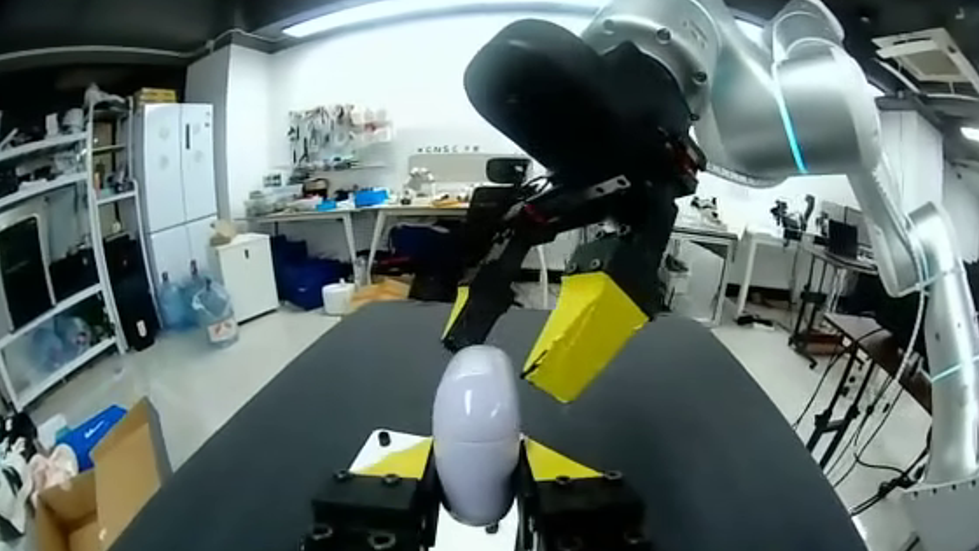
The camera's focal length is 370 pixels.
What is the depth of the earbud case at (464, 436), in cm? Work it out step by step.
Real size ~ 2.2 cm
Edge pixels: (432, 436), (520, 436)
Apparent size = 520 - 432 = 88 px
Depth = focal length * real size / apparent size = 370 * 2.2 / 88 = 9.3 cm
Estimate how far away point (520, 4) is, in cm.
243.7
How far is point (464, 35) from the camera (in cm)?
261.0
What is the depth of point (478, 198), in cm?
200.9
